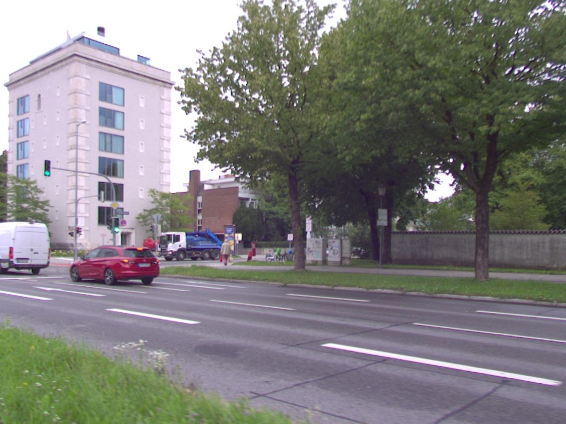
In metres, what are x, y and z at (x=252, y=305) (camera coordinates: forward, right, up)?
(12.50, -0.76, -2.27)

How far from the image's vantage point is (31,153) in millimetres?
62648

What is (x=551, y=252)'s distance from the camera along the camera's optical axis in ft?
84.7

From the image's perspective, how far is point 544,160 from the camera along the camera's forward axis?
52.0 metres

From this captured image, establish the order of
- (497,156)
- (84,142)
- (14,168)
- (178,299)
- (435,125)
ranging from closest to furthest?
(178,299) < (435,125) < (497,156) < (84,142) < (14,168)

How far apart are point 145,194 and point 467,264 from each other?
145ft

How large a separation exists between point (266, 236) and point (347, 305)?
64469 millimetres

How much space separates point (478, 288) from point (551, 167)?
4056 cm

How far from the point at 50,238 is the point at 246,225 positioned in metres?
46.8

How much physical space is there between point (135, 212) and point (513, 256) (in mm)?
46094

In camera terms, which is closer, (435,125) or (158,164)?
(435,125)

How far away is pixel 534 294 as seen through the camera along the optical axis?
14.2 m

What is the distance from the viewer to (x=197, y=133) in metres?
23.0

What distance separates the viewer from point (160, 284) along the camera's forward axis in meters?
20.2

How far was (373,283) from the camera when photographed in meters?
18.0

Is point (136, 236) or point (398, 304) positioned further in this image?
point (136, 236)

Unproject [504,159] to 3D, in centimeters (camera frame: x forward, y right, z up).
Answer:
(1711, 750, 172)

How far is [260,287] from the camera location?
19.4 m

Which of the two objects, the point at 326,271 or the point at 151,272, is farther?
the point at 326,271

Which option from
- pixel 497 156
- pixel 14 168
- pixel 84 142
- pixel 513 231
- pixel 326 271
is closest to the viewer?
pixel 497 156

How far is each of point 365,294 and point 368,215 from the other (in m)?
24.1

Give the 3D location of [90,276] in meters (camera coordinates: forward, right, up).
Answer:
(19.32, -7.46, -2.44)

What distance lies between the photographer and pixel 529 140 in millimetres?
16486
